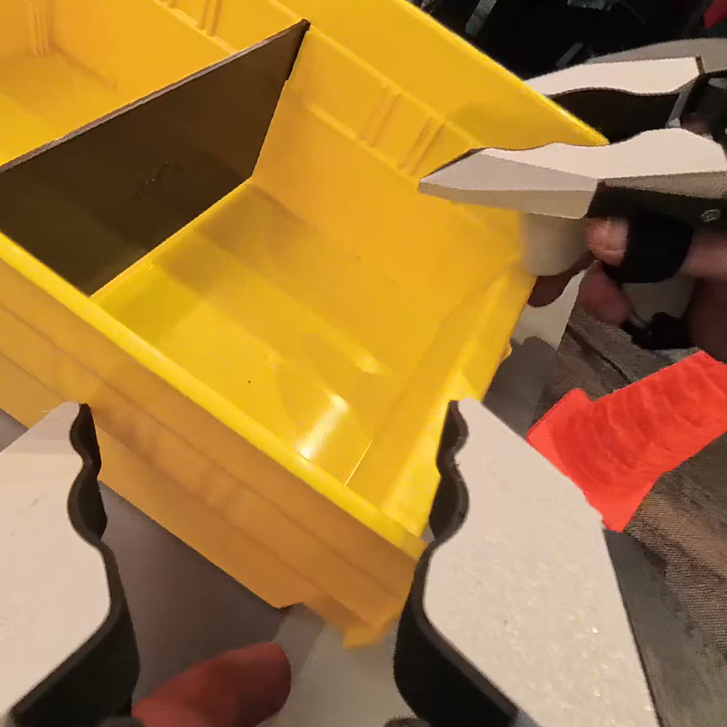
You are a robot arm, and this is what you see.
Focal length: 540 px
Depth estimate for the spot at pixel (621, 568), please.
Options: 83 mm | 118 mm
83 mm
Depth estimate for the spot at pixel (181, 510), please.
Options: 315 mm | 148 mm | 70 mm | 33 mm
148 mm
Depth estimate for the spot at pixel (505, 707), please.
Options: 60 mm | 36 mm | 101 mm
60 mm
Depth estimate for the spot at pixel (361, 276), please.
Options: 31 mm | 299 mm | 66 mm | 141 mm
299 mm
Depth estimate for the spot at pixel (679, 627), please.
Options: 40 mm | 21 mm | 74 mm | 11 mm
74 mm
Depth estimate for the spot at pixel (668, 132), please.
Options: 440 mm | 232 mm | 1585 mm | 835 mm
232 mm
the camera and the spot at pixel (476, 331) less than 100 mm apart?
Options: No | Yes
No
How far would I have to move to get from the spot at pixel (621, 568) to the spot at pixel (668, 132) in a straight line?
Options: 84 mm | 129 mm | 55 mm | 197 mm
197 mm
